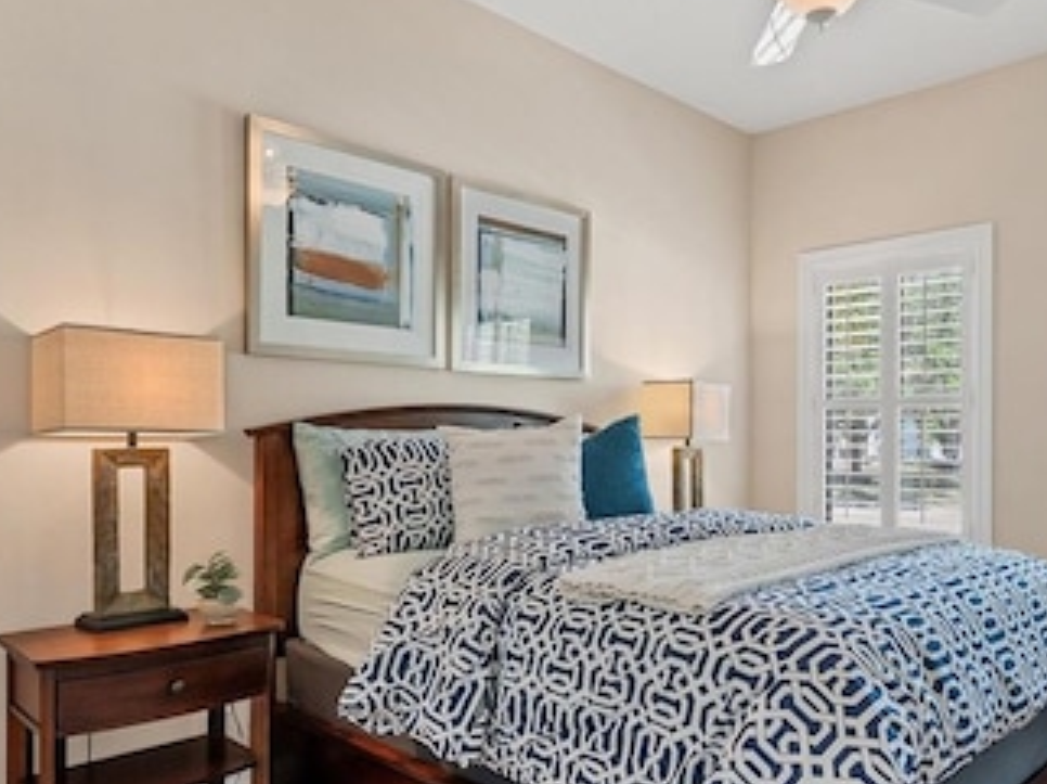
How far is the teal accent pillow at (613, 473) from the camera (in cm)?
347.9
